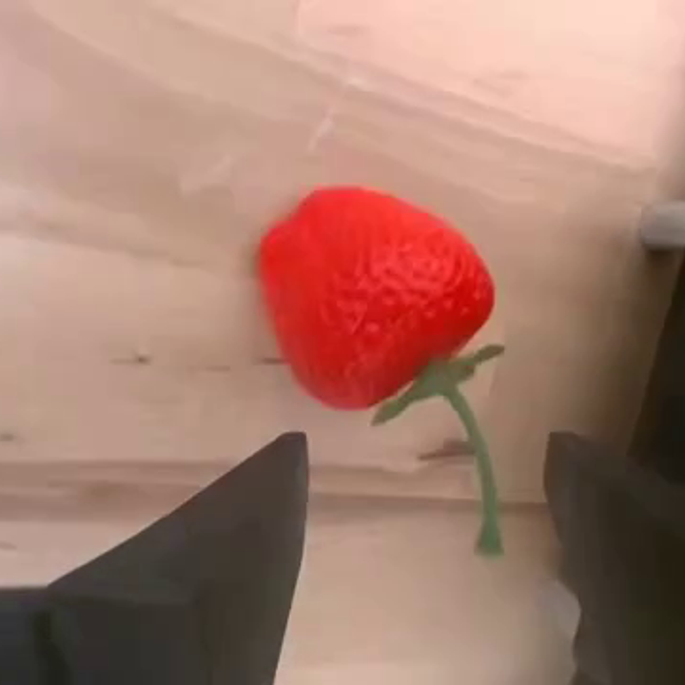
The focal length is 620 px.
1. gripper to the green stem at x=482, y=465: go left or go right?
Pretty sure it's right.
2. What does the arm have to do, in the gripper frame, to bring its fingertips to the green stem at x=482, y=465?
Move the gripper 0.017 m right, 0.031 m down and 0.046 m forward.
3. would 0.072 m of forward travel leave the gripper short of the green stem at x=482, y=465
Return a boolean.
false
